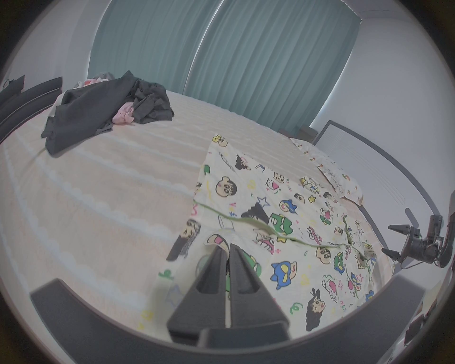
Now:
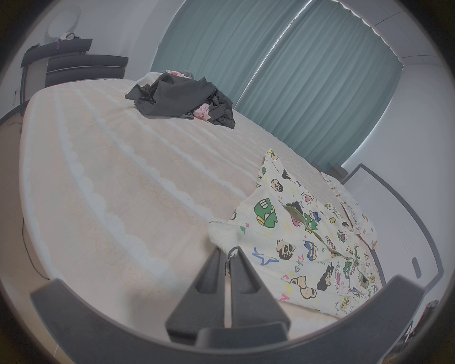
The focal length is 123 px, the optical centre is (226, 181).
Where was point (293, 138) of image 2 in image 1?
[253, 109]
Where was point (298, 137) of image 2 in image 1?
[259, 106]
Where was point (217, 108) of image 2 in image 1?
[144, 103]
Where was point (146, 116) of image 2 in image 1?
[54, 156]
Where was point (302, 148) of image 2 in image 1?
[266, 117]
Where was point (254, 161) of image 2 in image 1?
[193, 160]
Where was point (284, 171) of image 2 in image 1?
[238, 159]
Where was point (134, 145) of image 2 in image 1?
[39, 212]
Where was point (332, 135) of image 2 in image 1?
[294, 97]
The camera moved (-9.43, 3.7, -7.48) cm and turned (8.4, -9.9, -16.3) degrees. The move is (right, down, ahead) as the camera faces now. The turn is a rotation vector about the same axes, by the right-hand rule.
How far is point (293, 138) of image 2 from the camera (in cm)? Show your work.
Match in image 1: (253, 109)
Lens distortion: too large to triangulate
Estimated depth ≈ 141.0 cm
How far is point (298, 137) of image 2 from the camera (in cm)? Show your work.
Match in image 1: (259, 106)
Lens distortion: too large to triangulate
Estimated depth ≈ 138.0 cm
